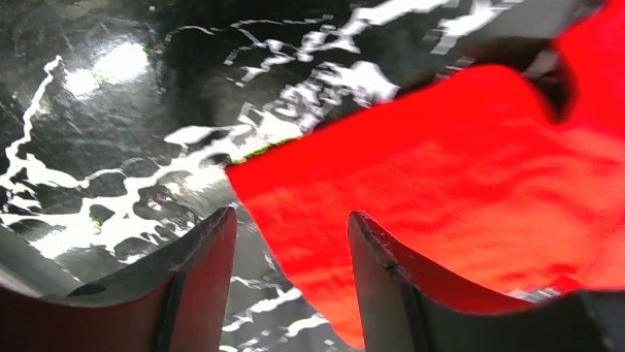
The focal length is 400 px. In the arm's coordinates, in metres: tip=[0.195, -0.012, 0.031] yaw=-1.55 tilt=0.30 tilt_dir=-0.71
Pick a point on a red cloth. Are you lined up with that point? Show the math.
Red cloth: pixel (508, 197)
Where the gripper would land: (283, 194)
Gap right in the picture ≈ 0.114 m
Gap up in the picture ≈ -0.021 m
Picture right, in the arm's axes = (cos(yaw), sin(yaw)) = (cos(-1.55), sin(-1.55)) = (0.021, -1.000)
Picture up, in the arm's axes = (-sin(yaw), cos(yaw)) = (1.000, 0.021)
Move = gap right × picture right + gap up × picture up = 0.114 × (0.021, -1.000) + (-0.021) × (1.000, 0.021) = (-0.019, -0.114) m
Target = tip + move = (0.195, -0.012) + (-0.019, -0.114) = (0.176, -0.126) m
Length of the move = √((-0.019)² + (-0.114)²) = 0.116 m
Lined up (within 0.02 m)? 0.116 ≥ 0.02, so no
